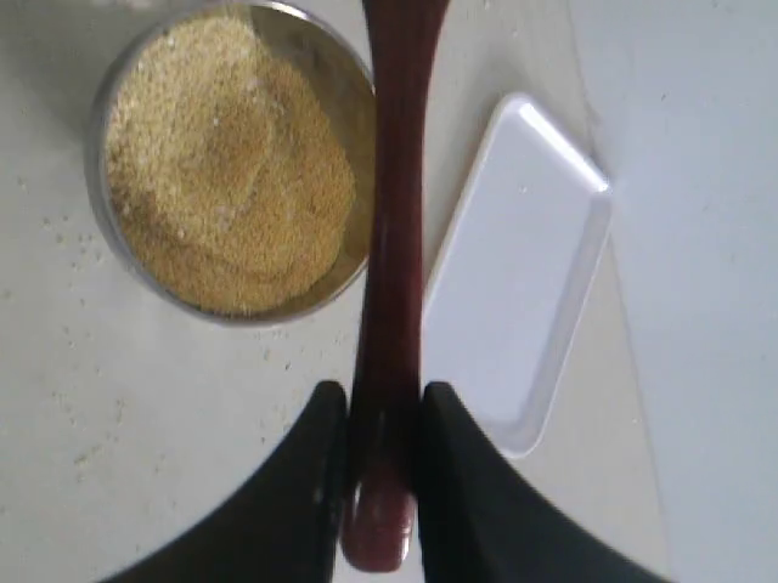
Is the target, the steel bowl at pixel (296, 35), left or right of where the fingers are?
left
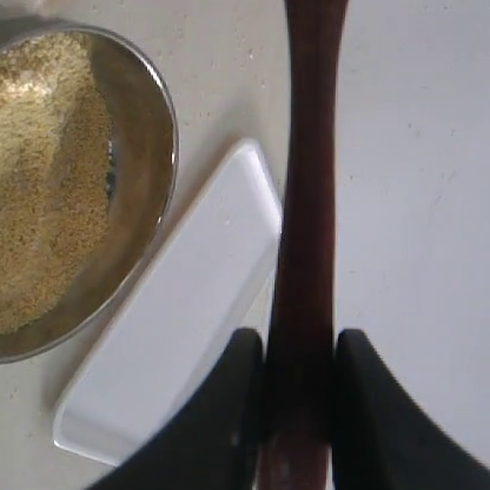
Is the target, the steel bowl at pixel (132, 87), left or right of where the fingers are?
left
